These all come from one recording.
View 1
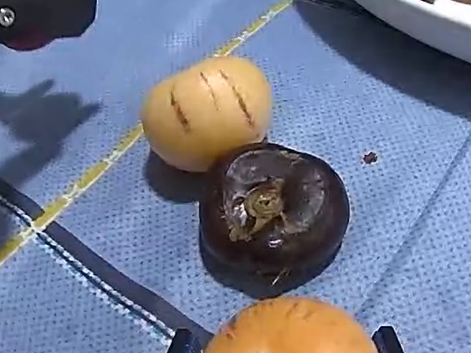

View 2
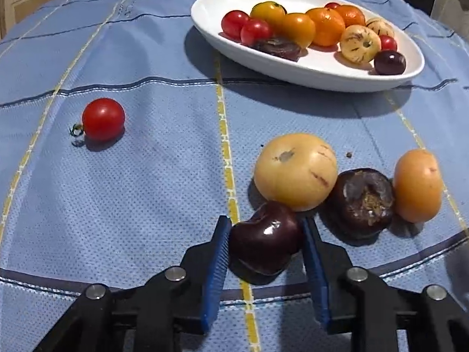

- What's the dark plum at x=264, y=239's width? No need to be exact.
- 1 in
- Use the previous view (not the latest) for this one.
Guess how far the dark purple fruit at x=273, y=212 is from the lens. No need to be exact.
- 5 in
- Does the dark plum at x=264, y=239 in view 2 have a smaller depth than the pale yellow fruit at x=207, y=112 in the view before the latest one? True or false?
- true
